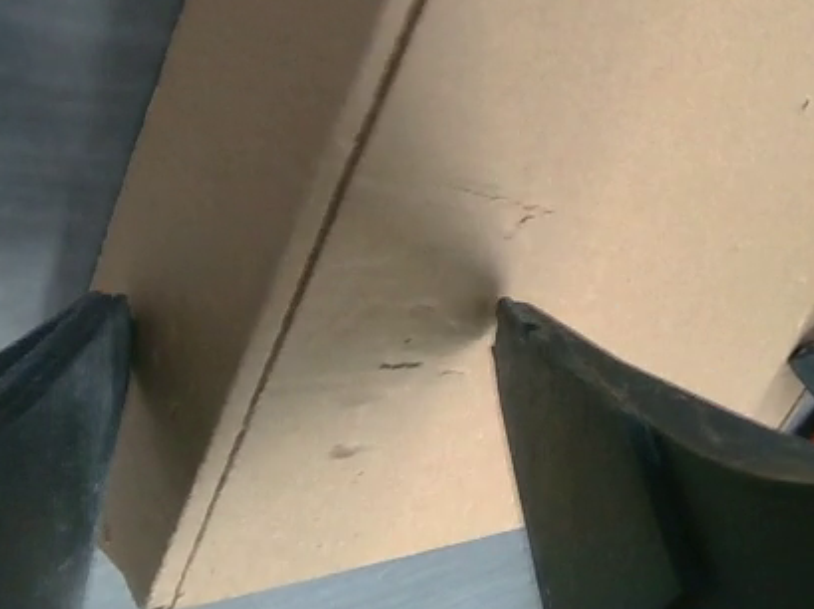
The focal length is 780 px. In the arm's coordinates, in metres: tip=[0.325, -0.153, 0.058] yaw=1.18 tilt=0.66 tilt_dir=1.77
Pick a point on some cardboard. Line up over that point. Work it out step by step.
Cardboard: pixel (578, 24)
Spot straight below the gripper: (312, 312)
Offset right in the picture ≈ 0.043 m
Offset up in the picture ≈ 0.053 m
Picture right, in the arm's axes = (cos(yaw), sin(yaw)) = (cos(1.18), sin(1.18)) = (0.381, 0.925)
Picture up, in the arm's axes = (-sin(yaw), cos(yaw)) = (-0.925, 0.381)
Move = offset right × picture right + offset up × picture up = 0.043 × (0.381, 0.925) + 0.053 × (-0.925, 0.381) = (-0.033, 0.060) m
Goal = tip + move = (0.325, -0.153) + (-0.033, 0.060) = (0.292, -0.093) m
Distance to move = √((-0.033)² + 0.060²) = 0.068 m
Already lined up (within 0.02 m)? 0.068 ≥ 0.02, so no
